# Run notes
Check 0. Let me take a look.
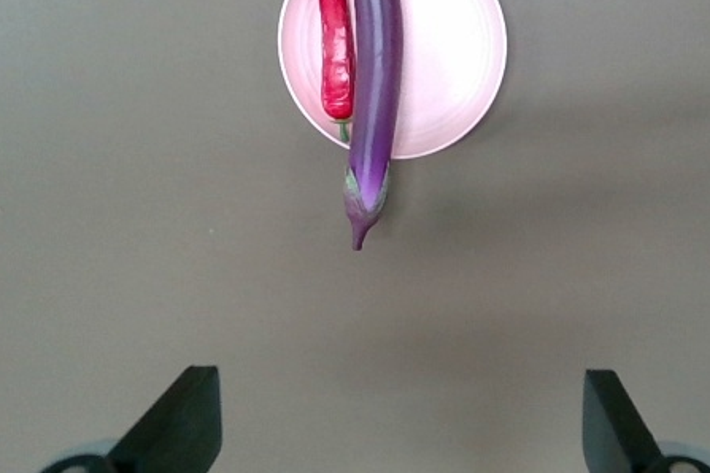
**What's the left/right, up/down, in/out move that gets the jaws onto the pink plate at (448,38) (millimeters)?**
14 mm to the right / 126 mm up / 385 mm forward

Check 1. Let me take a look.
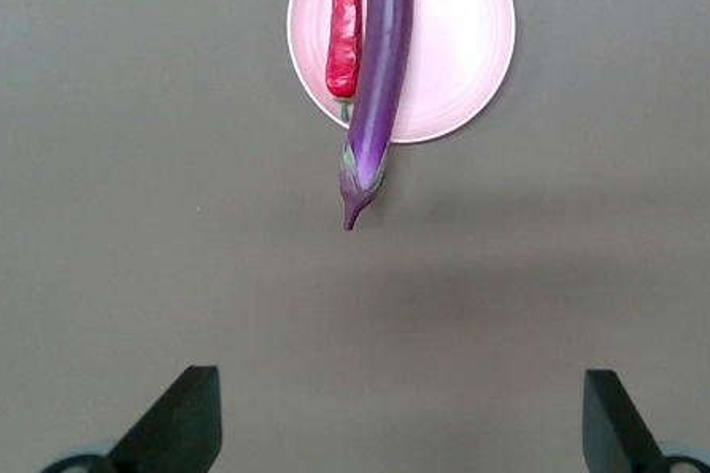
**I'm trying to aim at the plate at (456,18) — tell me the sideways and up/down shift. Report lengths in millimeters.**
21 mm to the right / 144 mm up

